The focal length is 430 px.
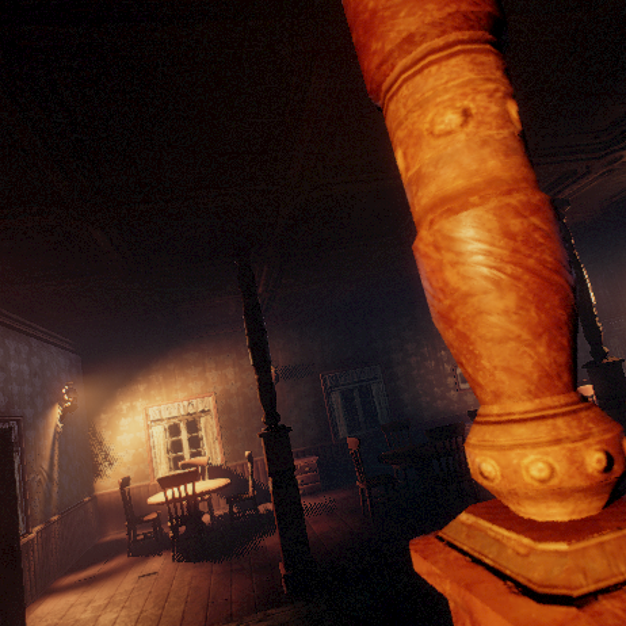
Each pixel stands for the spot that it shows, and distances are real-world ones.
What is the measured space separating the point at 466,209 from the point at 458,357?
0.22 metres

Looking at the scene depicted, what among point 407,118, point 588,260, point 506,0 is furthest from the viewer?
point 588,260

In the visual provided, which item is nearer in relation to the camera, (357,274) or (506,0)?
(506,0)

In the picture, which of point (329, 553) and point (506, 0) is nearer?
point (506, 0)

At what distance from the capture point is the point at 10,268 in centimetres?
477

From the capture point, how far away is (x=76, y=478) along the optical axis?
7.87 m

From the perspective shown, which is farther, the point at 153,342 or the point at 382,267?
the point at 153,342

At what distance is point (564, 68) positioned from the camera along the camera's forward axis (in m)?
3.36

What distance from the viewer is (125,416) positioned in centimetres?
916

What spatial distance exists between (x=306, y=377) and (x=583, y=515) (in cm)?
960

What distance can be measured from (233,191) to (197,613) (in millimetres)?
4266

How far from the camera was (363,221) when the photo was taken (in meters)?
5.54

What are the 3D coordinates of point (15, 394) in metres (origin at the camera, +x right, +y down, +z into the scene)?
(-4.30, 1.19, 6.12)

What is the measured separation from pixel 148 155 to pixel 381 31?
120 inches

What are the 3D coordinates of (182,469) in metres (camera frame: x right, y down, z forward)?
(-2.56, 3.05, 8.29)

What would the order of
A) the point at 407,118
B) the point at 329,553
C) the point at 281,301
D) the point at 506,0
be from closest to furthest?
1. the point at 407,118
2. the point at 506,0
3. the point at 329,553
4. the point at 281,301

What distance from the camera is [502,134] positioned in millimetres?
650

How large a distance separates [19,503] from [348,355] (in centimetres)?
691

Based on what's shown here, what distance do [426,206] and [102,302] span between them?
22.5 ft

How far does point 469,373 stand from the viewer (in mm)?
665

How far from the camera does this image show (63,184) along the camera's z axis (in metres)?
3.46

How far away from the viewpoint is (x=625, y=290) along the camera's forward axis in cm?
978

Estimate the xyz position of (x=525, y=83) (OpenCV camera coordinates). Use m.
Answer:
(1.63, -1.77, 3.44)
